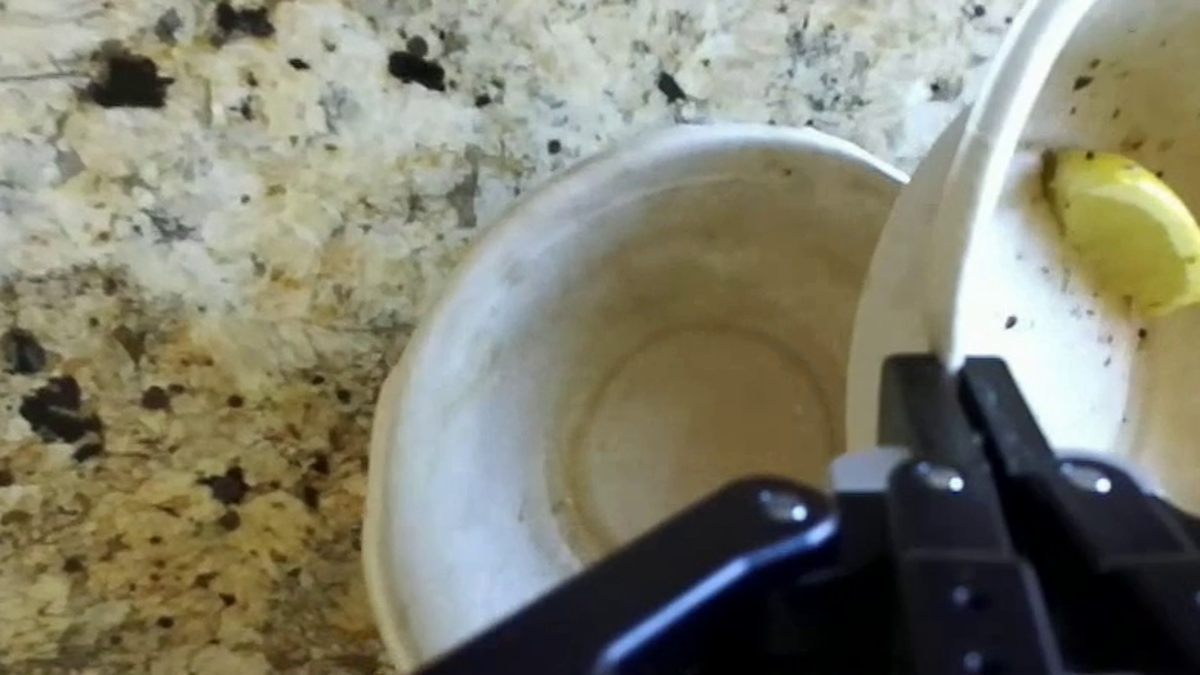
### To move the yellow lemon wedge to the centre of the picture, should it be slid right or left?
left

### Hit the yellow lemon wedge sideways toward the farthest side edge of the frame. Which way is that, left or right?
left

